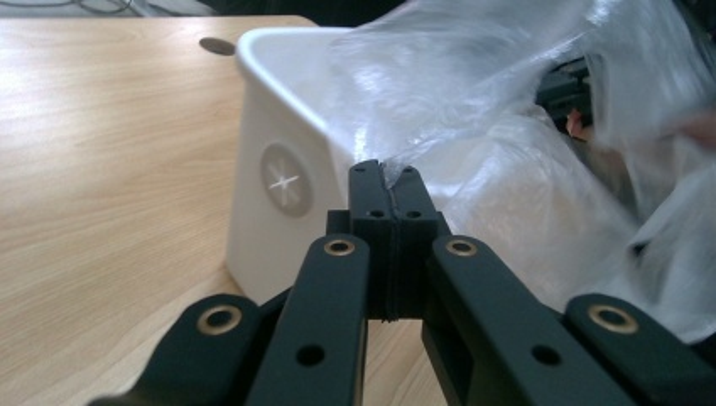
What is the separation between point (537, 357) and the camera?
0.053 m

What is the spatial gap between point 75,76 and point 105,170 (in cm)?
13.5

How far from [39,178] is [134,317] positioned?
132 millimetres

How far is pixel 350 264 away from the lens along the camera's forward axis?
7.2 cm

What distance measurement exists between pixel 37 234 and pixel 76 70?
207 millimetres

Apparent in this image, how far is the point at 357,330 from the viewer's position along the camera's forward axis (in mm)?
56

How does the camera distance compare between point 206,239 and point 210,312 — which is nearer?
point 210,312

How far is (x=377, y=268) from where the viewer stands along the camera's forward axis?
0.088 meters

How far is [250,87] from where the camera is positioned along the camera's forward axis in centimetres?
15.5

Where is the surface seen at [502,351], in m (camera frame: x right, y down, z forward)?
(0.020, 0.021, 0.051)

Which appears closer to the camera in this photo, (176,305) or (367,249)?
(367,249)

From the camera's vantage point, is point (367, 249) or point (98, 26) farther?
point (98, 26)

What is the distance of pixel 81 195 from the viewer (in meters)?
0.257

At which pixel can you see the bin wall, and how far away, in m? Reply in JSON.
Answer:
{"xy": [282, 181], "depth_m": 0.168}

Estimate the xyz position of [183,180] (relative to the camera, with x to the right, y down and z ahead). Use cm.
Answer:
(-14.3, -1.9, 29.8)

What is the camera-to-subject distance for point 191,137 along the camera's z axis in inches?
13.33

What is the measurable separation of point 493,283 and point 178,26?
55.6 centimetres

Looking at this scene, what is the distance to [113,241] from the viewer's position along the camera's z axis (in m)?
0.241
